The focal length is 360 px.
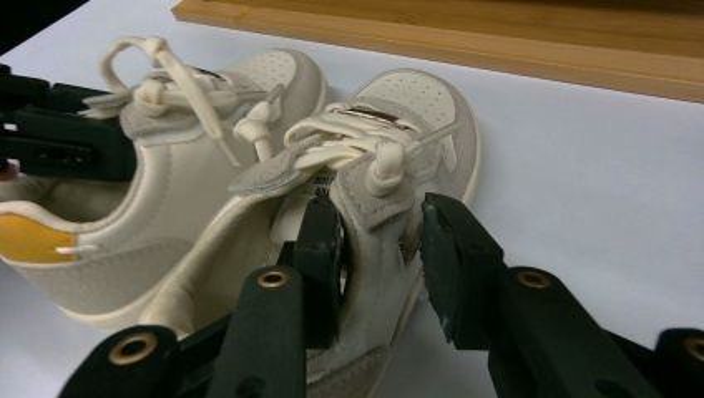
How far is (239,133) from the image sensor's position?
0.109 meters

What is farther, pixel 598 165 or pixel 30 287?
pixel 30 287

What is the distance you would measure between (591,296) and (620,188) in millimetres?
52

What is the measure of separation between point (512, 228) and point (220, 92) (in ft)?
0.402

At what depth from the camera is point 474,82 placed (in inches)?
8.02

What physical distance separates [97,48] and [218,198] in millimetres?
318

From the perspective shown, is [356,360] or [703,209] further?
[703,209]

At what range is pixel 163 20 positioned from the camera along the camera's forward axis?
0.330m

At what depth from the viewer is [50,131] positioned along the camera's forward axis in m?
0.128

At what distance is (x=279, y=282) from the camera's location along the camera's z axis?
62mm

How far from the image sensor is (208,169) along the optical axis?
0.339 feet

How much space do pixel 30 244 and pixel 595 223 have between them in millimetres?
195

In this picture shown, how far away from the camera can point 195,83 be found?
0.115 m

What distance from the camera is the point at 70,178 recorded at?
0.446ft

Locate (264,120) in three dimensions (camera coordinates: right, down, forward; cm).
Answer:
(-3.0, -2.7, 12.4)

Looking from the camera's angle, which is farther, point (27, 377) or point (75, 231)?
point (27, 377)

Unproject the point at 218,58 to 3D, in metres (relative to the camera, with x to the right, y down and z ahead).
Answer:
(-0.100, -0.106, 0.271)

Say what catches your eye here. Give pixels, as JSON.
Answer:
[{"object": "laces", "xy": [349, 138]}]
